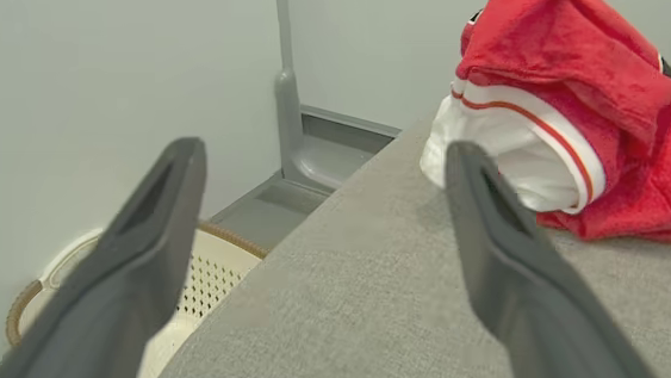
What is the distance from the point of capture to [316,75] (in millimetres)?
1093

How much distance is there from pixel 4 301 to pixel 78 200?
127mm

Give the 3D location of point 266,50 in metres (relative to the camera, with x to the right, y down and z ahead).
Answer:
(-0.098, -0.200, 0.822)

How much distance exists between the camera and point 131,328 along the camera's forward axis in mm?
76

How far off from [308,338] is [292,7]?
2.773 feet

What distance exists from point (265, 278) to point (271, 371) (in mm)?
71

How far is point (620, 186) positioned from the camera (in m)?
0.333

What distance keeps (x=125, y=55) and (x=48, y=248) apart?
231mm

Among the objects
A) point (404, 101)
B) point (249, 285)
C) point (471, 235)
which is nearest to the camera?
point (471, 235)

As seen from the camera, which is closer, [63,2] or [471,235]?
[471,235]

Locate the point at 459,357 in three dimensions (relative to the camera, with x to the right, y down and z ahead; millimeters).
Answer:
(58, 78, 284)

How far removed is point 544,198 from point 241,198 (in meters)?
0.609

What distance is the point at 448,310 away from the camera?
1.006 ft

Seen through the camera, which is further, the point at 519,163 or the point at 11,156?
the point at 11,156

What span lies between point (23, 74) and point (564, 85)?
493 millimetres

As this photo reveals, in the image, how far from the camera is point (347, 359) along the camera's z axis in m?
0.290

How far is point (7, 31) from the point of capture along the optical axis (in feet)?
1.709

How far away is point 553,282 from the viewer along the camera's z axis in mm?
77

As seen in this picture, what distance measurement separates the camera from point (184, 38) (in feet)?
2.268

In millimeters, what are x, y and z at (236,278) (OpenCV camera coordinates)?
(-120, 108, 719)

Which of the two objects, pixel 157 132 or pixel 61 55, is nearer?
pixel 61 55

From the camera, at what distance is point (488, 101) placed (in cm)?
32.1

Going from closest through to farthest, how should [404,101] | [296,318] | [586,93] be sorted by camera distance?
[586,93], [296,318], [404,101]
